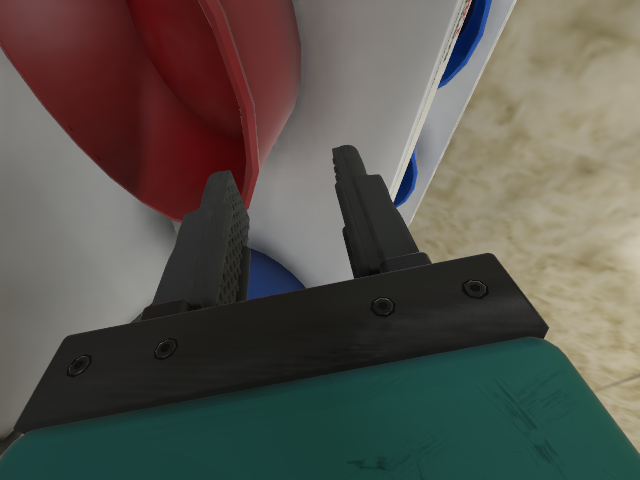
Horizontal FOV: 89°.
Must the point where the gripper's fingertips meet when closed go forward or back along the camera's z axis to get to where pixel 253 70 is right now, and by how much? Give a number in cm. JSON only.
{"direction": "forward", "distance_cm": 2.3}

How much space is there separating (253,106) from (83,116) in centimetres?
23.9

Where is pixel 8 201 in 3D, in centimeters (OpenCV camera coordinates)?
(-34.3, -4.2, 35.7)

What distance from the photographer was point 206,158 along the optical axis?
12.94 inches

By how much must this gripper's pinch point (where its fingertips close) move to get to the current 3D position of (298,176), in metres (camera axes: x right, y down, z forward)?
(-0.007, -0.039, 0.177)

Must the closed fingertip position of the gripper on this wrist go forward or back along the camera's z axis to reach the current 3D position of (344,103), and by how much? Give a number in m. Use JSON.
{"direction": "forward", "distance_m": 0.097}

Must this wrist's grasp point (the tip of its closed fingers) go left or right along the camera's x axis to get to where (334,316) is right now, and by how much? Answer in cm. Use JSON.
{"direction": "right", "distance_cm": 1.8}

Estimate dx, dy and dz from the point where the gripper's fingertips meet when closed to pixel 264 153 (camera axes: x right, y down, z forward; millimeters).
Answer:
(-24, -34, 73)

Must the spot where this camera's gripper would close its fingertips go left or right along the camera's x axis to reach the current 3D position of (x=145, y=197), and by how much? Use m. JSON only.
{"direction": "left", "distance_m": 0.154}

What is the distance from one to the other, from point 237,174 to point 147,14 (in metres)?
0.162

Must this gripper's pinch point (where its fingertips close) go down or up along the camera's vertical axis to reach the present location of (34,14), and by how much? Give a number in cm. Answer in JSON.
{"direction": "up", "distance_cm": 15.5}

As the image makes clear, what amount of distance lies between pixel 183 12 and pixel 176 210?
0.542ft

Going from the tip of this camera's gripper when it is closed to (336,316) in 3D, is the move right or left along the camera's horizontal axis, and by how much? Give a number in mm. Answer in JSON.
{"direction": "right", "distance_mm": 18}

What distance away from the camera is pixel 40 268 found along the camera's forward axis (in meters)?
0.424

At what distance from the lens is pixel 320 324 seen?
62mm

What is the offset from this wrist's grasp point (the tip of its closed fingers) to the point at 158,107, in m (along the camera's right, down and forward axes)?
(-0.152, -0.111, 0.184)

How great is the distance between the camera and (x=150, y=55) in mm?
321

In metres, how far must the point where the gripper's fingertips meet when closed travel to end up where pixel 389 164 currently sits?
0.137

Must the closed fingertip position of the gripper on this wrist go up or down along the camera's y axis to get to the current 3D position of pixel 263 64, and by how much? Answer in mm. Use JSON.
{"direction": "up", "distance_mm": 74}

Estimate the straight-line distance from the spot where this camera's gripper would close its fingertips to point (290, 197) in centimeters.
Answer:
20.7
